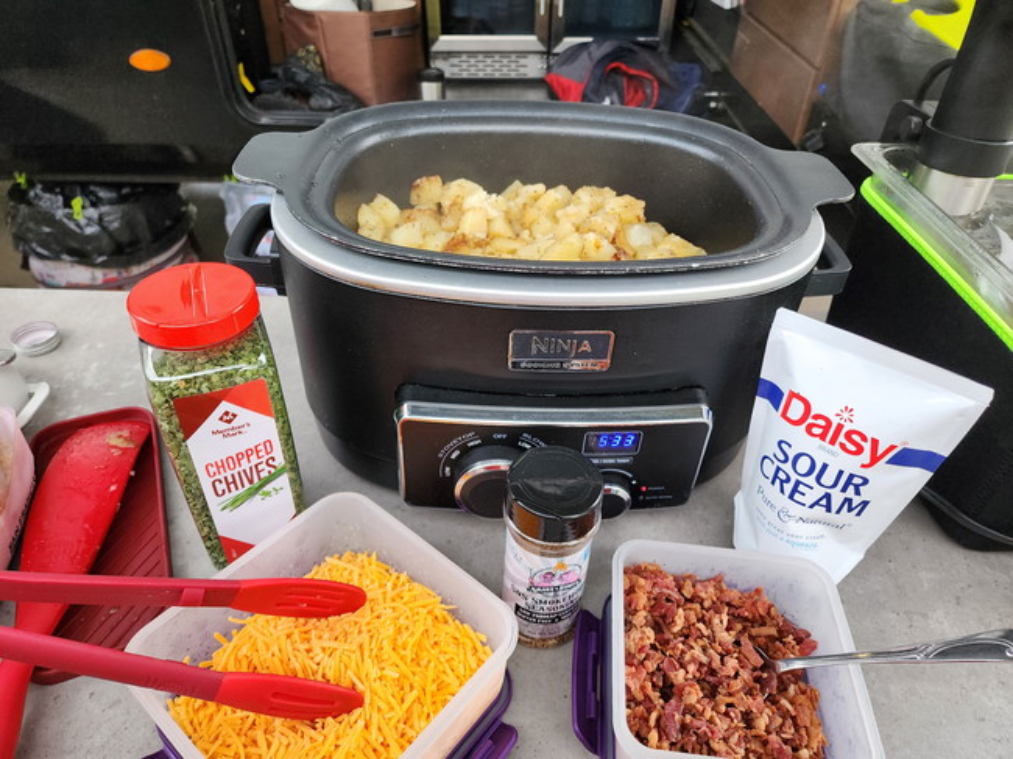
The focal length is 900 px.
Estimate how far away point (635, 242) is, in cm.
69.5
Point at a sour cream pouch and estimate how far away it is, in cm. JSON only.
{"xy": [843, 440], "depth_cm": 54.9}
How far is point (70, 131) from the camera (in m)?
1.358
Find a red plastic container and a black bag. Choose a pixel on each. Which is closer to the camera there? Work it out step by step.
Red plastic container: at (120, 544), depth: about 64.6 cm
Black bag: at (97, 222), depth: about 137.9 cm
Compare the depths: 64.6 < 137.9
Answer: red plastic container
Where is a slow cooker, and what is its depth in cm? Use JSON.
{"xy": [535, 321], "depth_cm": 55.3}
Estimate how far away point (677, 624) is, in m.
0.556
